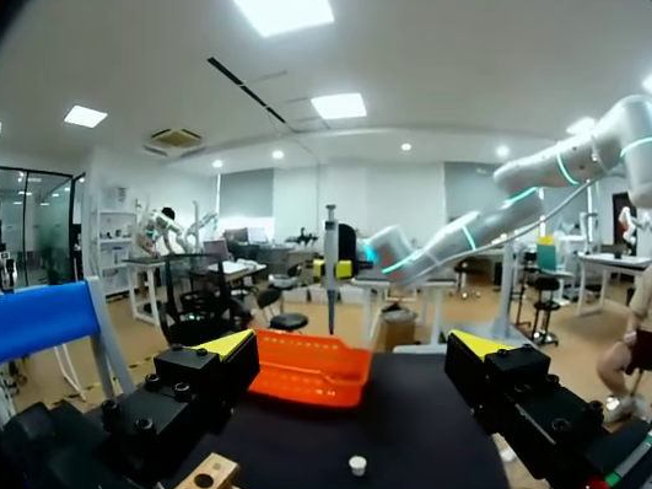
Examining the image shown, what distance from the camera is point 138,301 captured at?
3343 millimetres

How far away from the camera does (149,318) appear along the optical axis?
100.87 inches

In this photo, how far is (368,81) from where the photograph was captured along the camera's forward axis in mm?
2324

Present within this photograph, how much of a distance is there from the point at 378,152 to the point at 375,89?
2.212 metres

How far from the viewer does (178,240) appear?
249.8 cm

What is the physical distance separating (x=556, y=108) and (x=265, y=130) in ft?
13.790

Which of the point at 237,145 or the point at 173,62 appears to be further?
the point at 237,145

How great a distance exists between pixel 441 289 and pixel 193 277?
5.531ft

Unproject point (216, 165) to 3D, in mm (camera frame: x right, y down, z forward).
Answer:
(-2449, -1723, 5237)

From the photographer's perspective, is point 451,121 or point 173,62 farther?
point 451,121

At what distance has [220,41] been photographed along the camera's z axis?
1.514 meters

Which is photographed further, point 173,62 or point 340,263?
point 173,62

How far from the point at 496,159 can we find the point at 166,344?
237.31 inches

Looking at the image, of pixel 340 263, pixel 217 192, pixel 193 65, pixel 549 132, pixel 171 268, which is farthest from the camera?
pixel 217 192

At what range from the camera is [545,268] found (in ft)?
5.813

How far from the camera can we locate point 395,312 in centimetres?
231.7

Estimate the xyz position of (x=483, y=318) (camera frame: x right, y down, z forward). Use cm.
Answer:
(190.4, 93.4, 268.8)

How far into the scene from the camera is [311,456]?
295mm

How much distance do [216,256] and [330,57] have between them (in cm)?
193.3

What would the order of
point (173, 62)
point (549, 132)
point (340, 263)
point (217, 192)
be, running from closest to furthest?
point (340, 263) → point (173, 62) → point (549, 132) → point (217, 192)

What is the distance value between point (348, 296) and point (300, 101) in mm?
2681

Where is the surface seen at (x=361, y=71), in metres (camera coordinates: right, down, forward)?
(0.313, -1.691, 2.135)

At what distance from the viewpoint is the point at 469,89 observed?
2.156 meters
